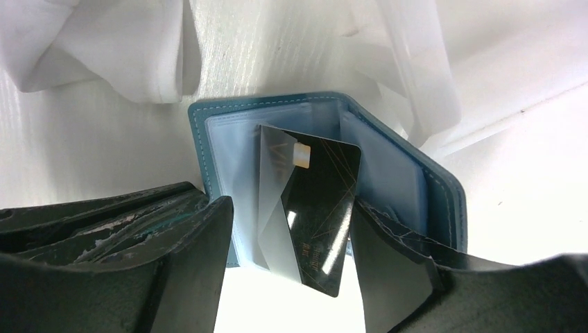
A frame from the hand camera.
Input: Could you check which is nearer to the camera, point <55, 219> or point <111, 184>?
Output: point <55, 219>
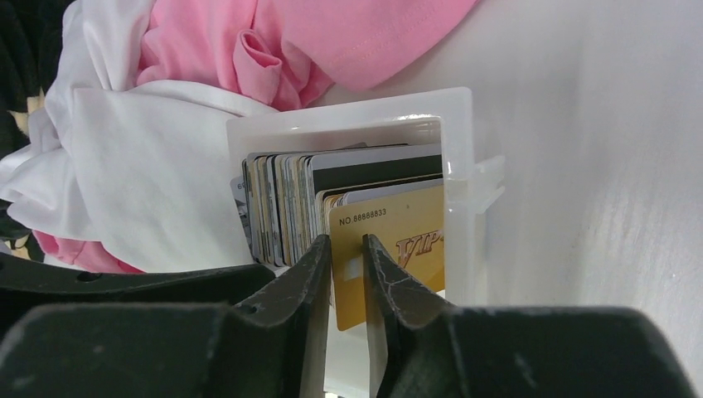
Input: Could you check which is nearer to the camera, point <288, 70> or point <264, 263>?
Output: point <264, 263>
